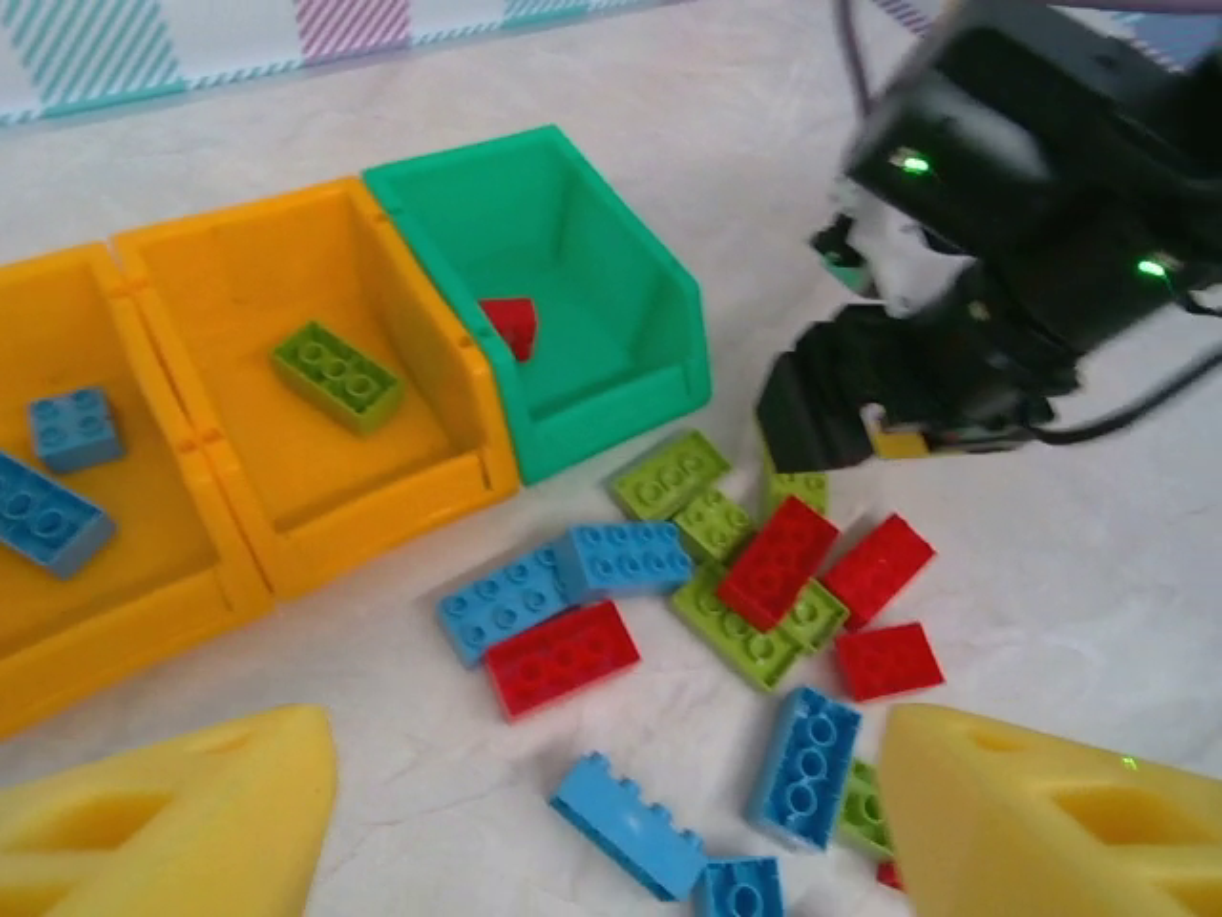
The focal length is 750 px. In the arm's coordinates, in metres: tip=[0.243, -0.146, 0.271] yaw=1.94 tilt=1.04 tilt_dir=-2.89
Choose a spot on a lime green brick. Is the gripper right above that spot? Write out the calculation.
Lime green brick: pixel (358, 392)
Going straight down, the gripper lands at: (490, 885)
Gap right in the image ≈ -0.086 m
Gap up in the image ≈ 0.225 m
Image right, in the arm's axes = (cos(yaw), sin(yaw)) = (cos(1.94), sin(1.94)) = (-0.361, 0.933)
Image up, in the arm's axes = (-sin(yaw), cos(yaw)) = (-0.933, -0.361)
Move = gap right · image right + gap up · image up = -0.086 · (-0.361, 0.933) + 0.225 · (-0.933, -0.361) = (-0.179, -0.161) m
Goal = tip + move = (0.243, -0.146) + (-0.179, -0.161) = (0.064, -0.307) m
Distance to move = √((-0.179)² + (-0.161)²) = 0.241 m
Lined up (within 0.02 m)? 0.241 ≥ 0.02, so no
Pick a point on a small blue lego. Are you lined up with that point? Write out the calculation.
Small blue lego: pixel (73, 430)
Going straight down, the gripper lands at: (490, 885)
Gap right in the image ≈ -0.207 m
Gap up in the image ≈ 0.182 m
Image right, in the arm's axes = (cos(yaw), sin(yaw)) = (cos(1.94), sin(1.94)) = (-0.361, 0.933)
Image up, in the arm's axes = (-sin(yaw), cos(yaw)) = (-0.933, -0.361)
Move = gap right · image right + gap up · image up = -0.207 · (-0.361, 0.933) + 0.182 · (-0.933, -0.361) = (-0.095, -0.259) m
Goal = tip + move = (0.243, -0.146) + (-0.095, -0.259) = (0.148, -0.405) m
Distance to move = √((-0.095)² + (-0.259)²) = 0.276 m
Lined up (within 0.02 m)? 0.276 ≥ 0.02, so no
